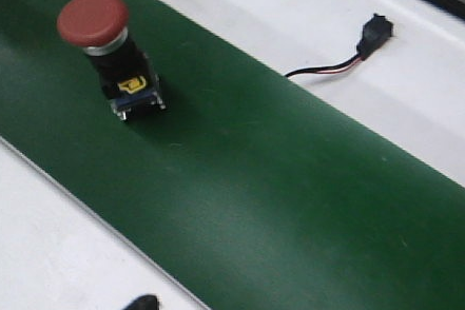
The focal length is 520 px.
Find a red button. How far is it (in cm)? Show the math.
Pixel: (93, 20)
Endpoints: (57, 20), (127, 20)
Apparent span = 127 - 57 = 70 px
True span ≈ 3.7 cm
Distance = focal length * true span / apparent span = 520 * 3.7 / 70 = 27.5 cm
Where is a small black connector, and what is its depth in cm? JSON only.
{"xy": [375, 34], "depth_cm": 43.2}
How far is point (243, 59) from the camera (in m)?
0.358
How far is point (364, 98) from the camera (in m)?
0.419
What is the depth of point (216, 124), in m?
0.339
